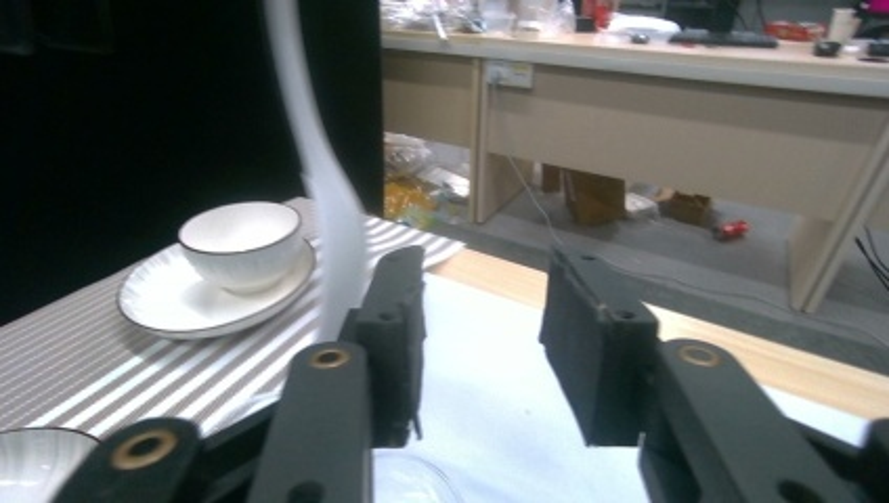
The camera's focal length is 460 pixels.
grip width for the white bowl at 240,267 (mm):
98
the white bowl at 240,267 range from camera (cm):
41
